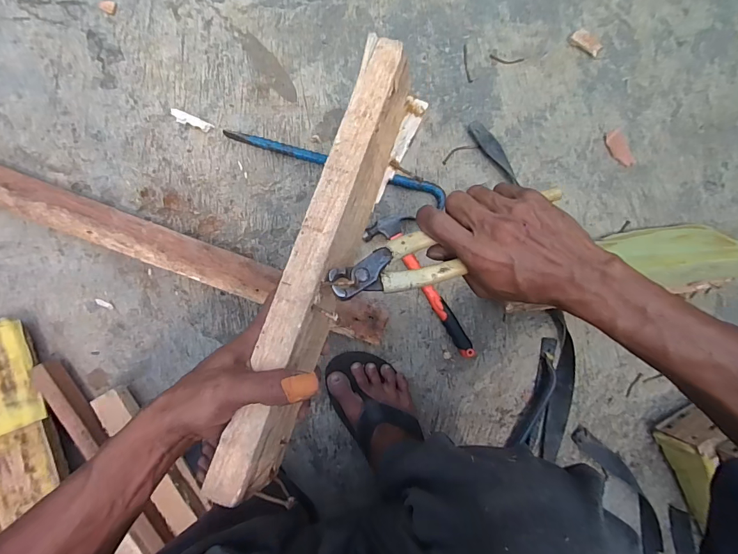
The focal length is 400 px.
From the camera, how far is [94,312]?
589 millimetres

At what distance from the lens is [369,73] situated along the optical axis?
0.338 m

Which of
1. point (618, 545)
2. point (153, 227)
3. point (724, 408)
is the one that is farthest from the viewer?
point (153, 227)

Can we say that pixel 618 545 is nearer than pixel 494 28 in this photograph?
Yes

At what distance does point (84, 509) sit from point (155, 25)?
2.100ft

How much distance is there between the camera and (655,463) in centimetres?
66.4

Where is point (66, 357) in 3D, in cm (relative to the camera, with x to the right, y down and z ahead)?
(-44.8, 11.9, 58.6)

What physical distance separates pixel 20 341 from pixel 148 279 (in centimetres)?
17.9

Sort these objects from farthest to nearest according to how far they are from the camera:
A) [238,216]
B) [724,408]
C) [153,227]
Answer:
[238,216]
[153,227]
[724,408]

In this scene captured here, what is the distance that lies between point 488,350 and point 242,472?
0.456m

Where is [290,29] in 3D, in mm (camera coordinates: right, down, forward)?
(-122, -385, 616)

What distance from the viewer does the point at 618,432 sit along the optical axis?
2.184 ft

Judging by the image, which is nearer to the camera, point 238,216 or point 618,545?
point 618,545

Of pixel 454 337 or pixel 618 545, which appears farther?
pixel 454 337

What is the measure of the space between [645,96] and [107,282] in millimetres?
916

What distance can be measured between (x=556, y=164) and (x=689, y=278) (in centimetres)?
25.5

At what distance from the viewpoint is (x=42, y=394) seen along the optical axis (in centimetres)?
53.5

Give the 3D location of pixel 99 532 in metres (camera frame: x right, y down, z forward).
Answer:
(-0.197, 0.187, 0.290)

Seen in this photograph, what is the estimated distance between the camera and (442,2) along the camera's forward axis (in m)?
0.637

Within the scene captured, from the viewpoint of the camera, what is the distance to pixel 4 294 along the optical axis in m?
0.578

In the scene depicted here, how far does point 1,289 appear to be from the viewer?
1.898 feet

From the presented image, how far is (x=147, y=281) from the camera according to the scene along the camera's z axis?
1.951ft

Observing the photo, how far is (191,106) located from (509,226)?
0.529 meters
